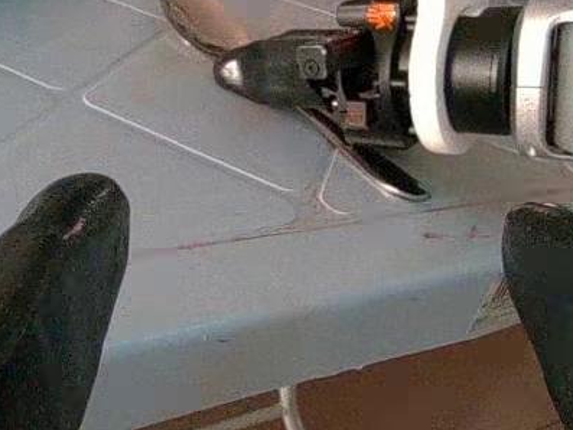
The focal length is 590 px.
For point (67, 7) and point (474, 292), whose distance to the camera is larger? point (67, 7)
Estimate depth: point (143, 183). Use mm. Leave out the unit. 201
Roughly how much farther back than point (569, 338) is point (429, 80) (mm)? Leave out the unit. 122
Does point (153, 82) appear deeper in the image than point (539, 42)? Yes.
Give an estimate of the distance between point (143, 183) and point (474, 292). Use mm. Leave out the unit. 120
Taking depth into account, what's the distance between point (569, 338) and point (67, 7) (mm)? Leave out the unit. 310
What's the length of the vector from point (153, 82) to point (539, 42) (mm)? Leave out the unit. 162
